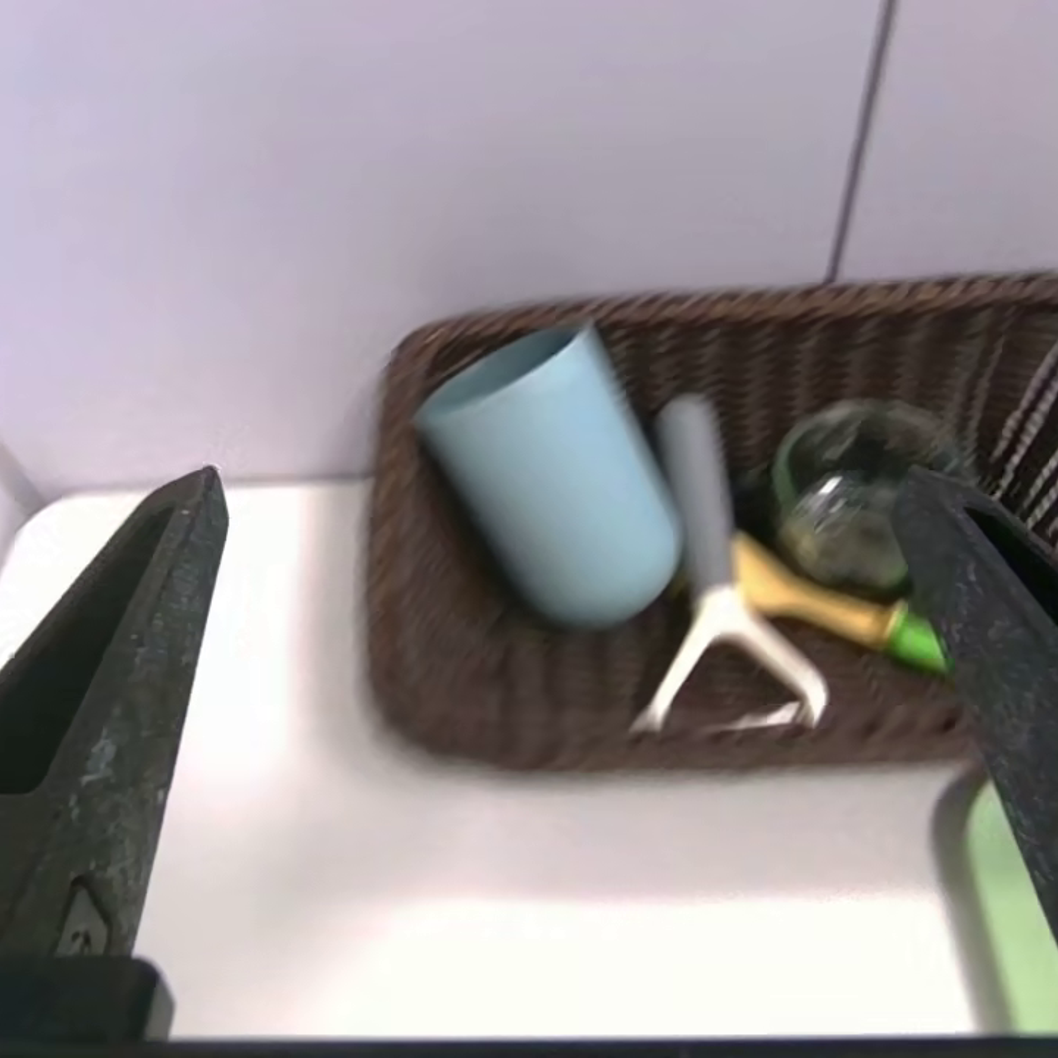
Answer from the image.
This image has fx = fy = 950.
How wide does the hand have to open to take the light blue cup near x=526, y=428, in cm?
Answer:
7.2
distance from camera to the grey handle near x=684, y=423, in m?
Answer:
0.396
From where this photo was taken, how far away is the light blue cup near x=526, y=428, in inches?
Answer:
13.2
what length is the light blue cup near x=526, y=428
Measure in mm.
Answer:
118
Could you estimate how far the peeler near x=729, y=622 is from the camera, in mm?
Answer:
373
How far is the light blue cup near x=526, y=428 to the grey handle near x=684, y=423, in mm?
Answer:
92
